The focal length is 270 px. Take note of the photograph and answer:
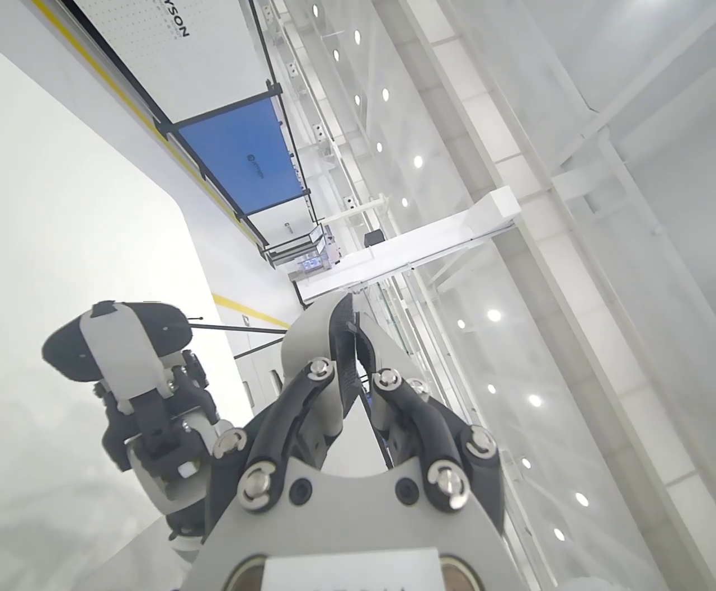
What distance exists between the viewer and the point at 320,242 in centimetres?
392.8

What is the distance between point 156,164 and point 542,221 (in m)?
3.29

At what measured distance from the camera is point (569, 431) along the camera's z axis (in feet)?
9.37

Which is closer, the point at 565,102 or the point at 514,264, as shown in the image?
the point at 565,102

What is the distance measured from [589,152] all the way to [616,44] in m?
0.75

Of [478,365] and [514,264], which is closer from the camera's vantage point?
[514,264]

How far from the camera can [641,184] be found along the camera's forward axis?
1.86 meters

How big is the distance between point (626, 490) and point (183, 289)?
408.2 cm

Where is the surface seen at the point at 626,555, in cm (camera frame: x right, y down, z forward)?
(295.5, 264.9, 250.7)

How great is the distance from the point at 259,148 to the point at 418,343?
410.8 cm

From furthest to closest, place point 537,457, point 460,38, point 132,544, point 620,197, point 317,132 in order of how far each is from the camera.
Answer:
point 317,132 → point 537,457 → point 460,38 → point 620,197 → point 132,544

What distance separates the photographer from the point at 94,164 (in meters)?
0.38

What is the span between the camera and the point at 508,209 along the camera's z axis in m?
2.39

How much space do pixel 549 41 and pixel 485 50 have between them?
2.580 feet

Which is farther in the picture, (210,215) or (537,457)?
(537,457)

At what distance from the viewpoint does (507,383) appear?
3.63 m

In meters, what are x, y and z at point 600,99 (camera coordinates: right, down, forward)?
(1.936, -1.682, 1.909)

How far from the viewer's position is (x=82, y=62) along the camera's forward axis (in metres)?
1.31

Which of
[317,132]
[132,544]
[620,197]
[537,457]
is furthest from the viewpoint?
[317,132]

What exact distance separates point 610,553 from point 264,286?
5.15 meters

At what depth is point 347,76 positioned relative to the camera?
15.954ft

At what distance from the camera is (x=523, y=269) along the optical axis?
2871 mm

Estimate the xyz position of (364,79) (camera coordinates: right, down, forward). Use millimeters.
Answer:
(171, -3977, 4272)
